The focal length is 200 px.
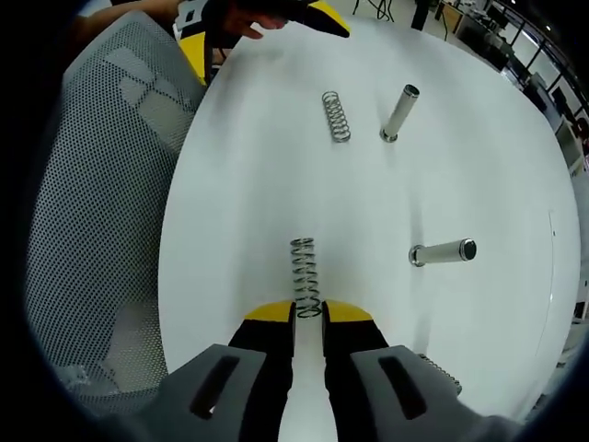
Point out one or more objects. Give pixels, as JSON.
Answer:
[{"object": "grey mesh chair", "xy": [101, 184]}]

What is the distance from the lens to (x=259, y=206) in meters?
0.138

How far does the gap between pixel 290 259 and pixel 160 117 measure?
214mm

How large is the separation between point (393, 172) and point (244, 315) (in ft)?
0.504

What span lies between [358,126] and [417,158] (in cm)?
5.9

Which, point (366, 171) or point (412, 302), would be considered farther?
point (366, 171)

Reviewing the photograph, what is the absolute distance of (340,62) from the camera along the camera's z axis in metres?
0.181

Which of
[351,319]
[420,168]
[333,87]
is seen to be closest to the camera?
[351,319]

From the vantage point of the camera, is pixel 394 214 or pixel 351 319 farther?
pixel 394 214

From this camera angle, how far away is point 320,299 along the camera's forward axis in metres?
0.119

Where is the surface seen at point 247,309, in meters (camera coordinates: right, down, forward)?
(-0.037, 0.063, 0.119)

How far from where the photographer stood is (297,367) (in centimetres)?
10.6

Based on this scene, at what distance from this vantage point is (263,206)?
138mm

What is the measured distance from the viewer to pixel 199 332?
0.116 m

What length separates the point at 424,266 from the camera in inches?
4.71

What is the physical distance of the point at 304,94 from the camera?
6.52 inches

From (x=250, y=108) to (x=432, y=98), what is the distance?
0.211 meters

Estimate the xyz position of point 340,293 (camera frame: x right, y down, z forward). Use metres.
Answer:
(0.025, 0.049, 0.119)
